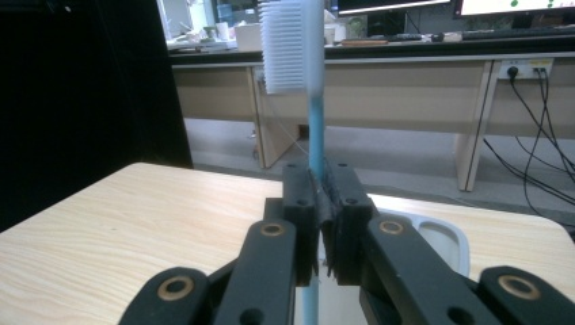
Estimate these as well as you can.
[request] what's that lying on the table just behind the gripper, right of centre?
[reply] a grey tray
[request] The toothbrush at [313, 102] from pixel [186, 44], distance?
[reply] 2.08 m
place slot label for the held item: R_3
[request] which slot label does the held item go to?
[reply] slot R_3
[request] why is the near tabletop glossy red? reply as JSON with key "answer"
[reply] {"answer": "The near tabletop isn't red, it's a light wood colour."}
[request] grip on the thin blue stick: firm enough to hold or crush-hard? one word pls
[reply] Firm
